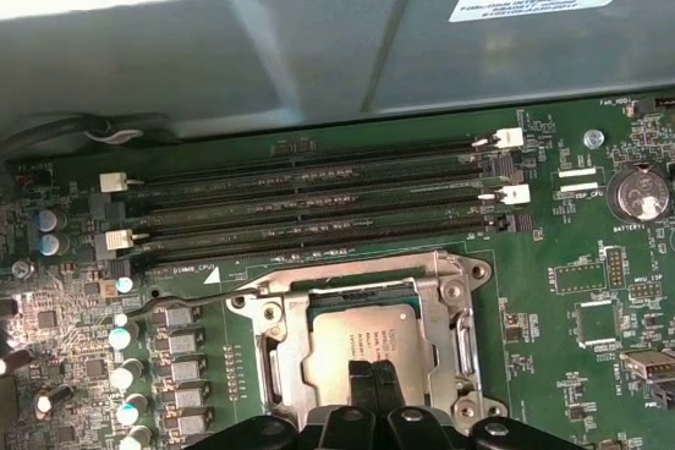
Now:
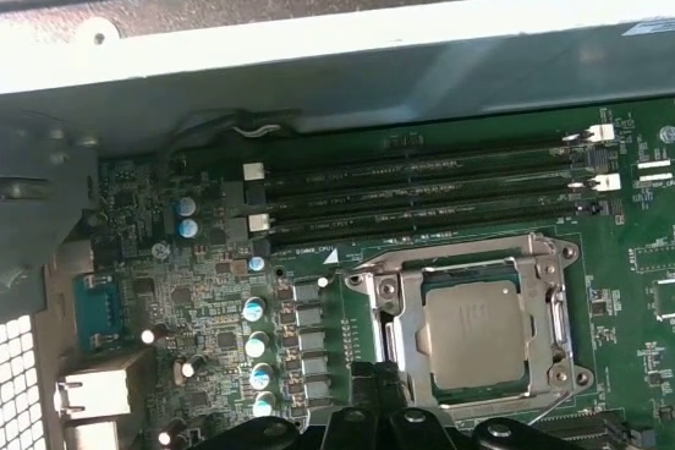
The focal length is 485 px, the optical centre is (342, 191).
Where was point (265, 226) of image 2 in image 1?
[126, 244]
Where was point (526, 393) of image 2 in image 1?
hidden
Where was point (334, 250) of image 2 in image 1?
[215, 268]
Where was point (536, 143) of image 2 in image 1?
[442, 149]
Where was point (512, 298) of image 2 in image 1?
[412, 324]
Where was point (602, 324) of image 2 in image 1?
[517, 352]
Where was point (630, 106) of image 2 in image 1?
[551, 108]
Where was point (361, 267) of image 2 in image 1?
[244, 287]
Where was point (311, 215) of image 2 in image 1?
[189, 230]
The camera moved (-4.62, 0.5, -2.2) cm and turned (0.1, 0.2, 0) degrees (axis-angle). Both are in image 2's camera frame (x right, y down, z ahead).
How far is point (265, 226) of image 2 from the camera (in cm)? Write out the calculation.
Match in image 1: (126, 244)
Lens distortion: small
With the camera's turn undone = (126, 244) rotated by (-0.1, -0.2, 0) degrees = (124, 245)
Shift in x = 124 - 265 = -141 px
Pixels from centre = 124 - 342 = -218 px
Depth = (focal length * move right - pixels from centre * move ahead) / shift = (485 * (-4.62) - (-218) * (-2.2)) / (-141) = (-2240.7 - 479.6) / (-141) = -2720.3 / (-141) = 19.3 cm
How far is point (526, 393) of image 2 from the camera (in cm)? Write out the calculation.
Match in image 1: hidden, so can't triangulate
Depth: about 20.4 cm
